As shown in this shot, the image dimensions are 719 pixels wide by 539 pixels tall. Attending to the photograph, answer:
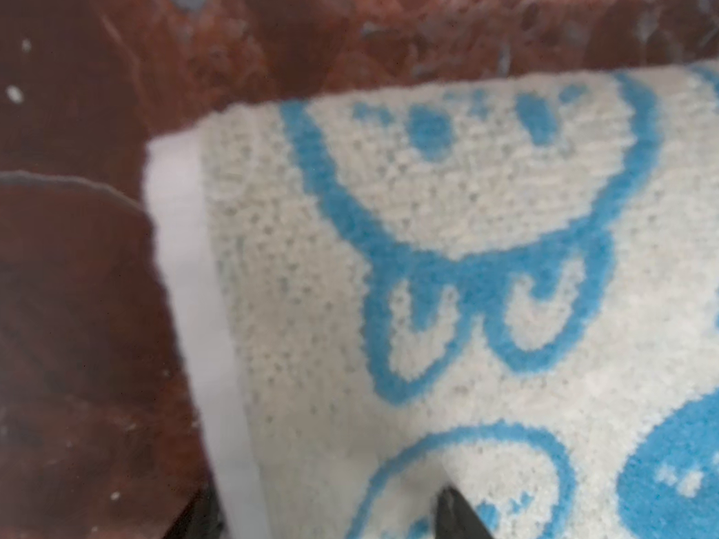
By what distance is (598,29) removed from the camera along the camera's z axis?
0.251 feet

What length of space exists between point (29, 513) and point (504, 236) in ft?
0.322

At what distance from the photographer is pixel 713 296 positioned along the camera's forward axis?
0.270 ft

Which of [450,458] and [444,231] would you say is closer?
[444,231]

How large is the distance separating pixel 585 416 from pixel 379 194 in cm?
6.0

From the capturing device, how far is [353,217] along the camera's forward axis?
62 millimetres

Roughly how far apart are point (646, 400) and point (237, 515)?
0.256ft

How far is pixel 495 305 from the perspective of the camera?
73 millimetres

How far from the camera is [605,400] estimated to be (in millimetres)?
89

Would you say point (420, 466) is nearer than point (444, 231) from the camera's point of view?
No

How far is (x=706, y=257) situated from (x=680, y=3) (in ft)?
0.128

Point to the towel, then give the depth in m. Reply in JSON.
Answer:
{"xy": [600, 308], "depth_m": 0.078}

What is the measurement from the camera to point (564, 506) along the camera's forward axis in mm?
99

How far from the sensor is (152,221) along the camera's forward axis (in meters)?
0.071

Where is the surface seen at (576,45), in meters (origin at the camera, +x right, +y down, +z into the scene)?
(0.035, -0.034, 0.077)

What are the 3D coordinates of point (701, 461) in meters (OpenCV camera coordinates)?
(0.071, 0.037, 0.103)

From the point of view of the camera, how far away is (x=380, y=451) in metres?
0.082
